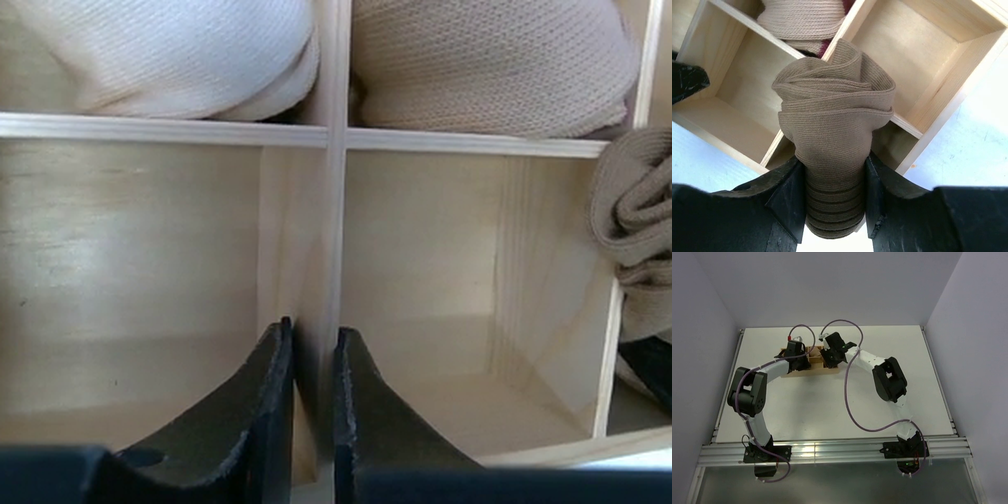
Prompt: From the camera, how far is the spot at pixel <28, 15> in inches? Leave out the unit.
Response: 4.4

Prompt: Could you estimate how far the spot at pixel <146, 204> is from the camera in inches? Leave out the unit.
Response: 6.3

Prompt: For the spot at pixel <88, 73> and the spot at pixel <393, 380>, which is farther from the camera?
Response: spot at pixel <393, 380>

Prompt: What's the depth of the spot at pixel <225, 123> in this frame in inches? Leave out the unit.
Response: 4.6

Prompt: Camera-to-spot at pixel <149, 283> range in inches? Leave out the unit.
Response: 6.5

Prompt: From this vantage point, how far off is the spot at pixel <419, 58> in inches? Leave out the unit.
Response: 5.3

